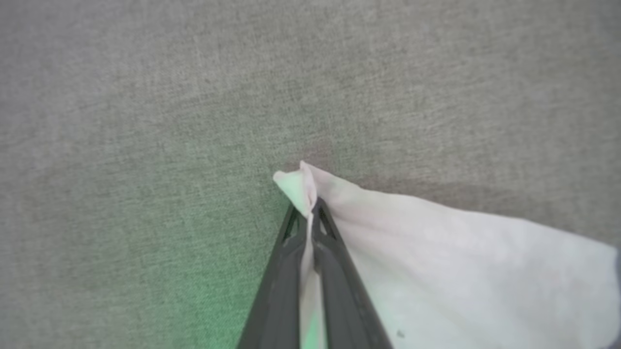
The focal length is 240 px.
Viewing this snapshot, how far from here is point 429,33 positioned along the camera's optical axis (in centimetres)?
10.3

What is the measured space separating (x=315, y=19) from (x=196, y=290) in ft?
0.42

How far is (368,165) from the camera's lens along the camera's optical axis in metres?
0.10

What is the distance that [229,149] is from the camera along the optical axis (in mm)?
102

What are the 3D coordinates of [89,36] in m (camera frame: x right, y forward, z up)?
(-0.098, 0.102, 0.058)

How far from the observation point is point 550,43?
0.10 meters

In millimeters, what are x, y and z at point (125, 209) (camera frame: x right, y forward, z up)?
(-80, 102, -19)

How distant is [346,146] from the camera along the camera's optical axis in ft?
0.34

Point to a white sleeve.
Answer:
(461, 271)

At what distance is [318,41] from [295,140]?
1.74 inches

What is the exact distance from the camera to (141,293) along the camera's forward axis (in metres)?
0.10

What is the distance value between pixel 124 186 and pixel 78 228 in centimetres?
3.0

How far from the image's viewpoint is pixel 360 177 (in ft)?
0.34

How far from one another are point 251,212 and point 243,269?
0.96 inches

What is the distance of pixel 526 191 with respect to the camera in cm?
10.0
